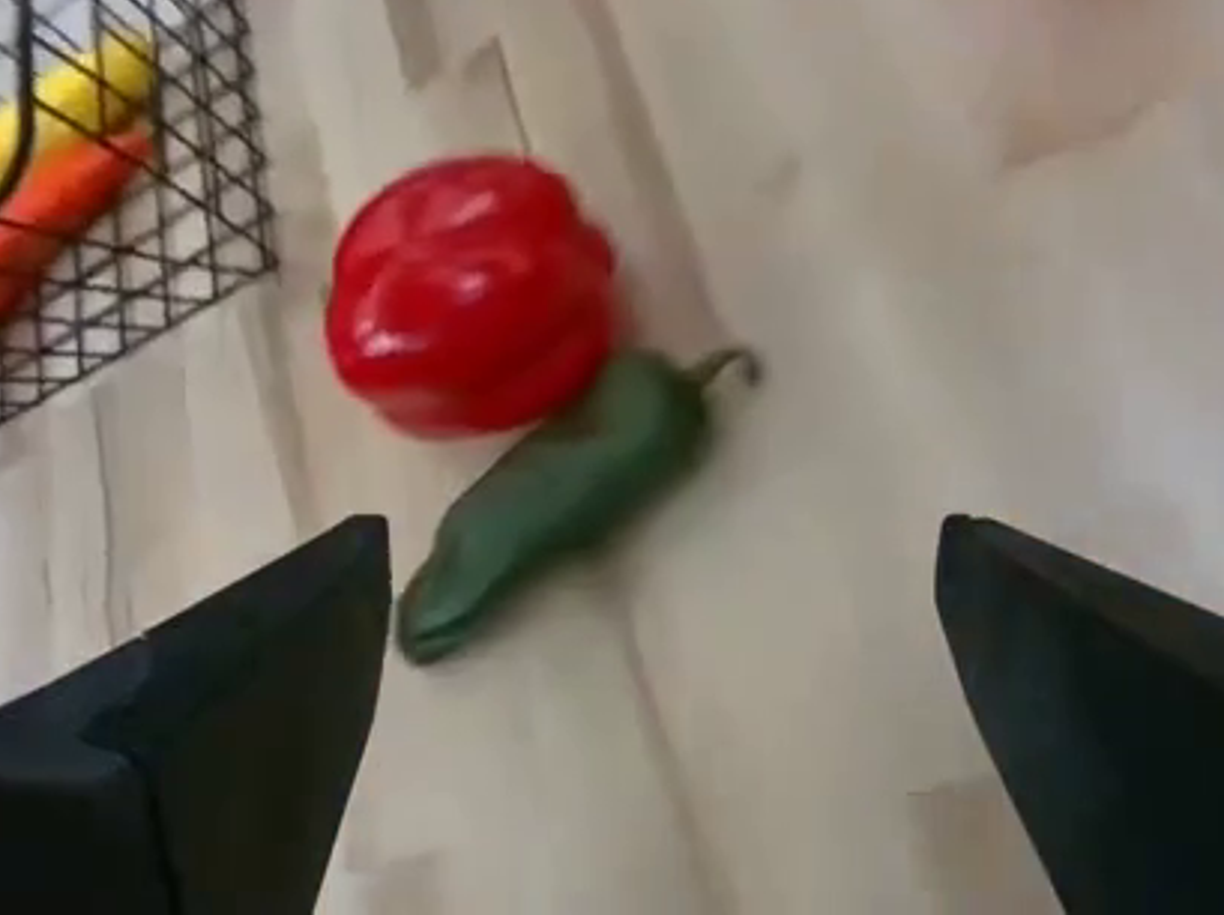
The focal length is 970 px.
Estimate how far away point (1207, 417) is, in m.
0.228
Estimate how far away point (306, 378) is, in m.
0.370
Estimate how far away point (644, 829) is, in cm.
26.8
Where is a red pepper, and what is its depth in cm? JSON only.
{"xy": [468, 306], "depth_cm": 25.8}
